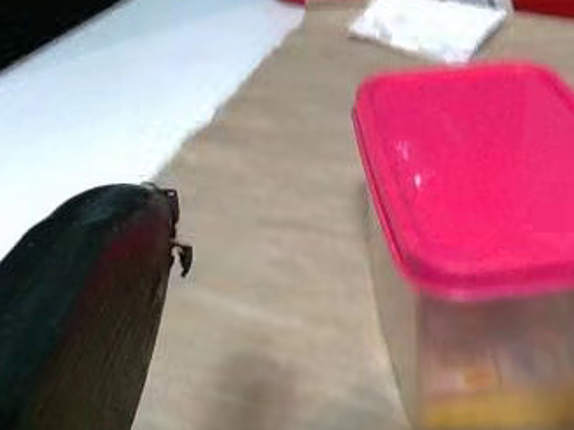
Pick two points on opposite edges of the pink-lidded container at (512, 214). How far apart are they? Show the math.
Actual span: about 10.1 cm
Edge pixels: (494, 63), (539, 427)
Apparent span = sqrt((539 - 494)^2 + (427 - 63)^2) = 367 px
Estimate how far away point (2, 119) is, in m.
0.339
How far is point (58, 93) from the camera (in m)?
0.362
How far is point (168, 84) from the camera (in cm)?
36.4
